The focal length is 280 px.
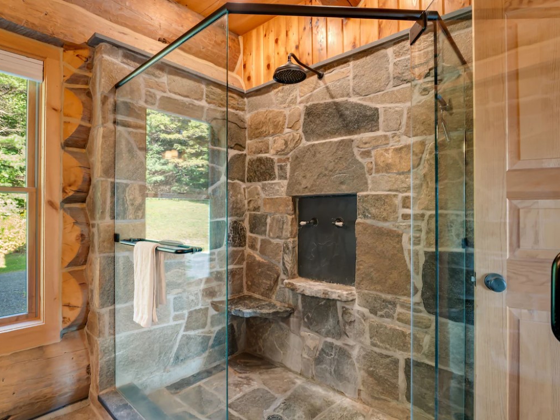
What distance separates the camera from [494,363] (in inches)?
36.4

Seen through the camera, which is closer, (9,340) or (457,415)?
(457,415)

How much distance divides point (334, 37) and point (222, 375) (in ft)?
6.95

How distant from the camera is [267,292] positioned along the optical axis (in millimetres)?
2268

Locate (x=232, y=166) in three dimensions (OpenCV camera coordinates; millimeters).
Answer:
(-370, -337, 2195)

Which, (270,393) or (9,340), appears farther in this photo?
(270,393)

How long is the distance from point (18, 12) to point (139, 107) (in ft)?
2.51

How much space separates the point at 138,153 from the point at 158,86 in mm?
381

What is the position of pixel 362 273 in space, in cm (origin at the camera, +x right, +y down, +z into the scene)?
(52, 41, 181)

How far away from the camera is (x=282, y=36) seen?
2.26 m

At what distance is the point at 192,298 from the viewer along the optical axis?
1209mm

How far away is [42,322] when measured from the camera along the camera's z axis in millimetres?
1572

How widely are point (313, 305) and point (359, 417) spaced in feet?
2.23

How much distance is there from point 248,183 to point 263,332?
124 cm

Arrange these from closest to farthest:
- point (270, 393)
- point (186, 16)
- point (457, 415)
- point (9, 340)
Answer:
1. point (457, 415)
2. point (9, 340)
3. point (270, 393)
4. point (186, 16)

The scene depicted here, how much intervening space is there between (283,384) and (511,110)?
6.56 ft

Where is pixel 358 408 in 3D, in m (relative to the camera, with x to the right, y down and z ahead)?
(0.48, 1.22, 1.74)

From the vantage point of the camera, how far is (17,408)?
58.4 inches

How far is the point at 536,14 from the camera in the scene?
2.83ft

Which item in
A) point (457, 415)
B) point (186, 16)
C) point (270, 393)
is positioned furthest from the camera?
point (186, 16)

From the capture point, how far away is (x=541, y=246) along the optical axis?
2.83 feet

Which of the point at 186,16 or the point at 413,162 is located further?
the point at 186,16

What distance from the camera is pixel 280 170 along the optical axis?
2246 mm
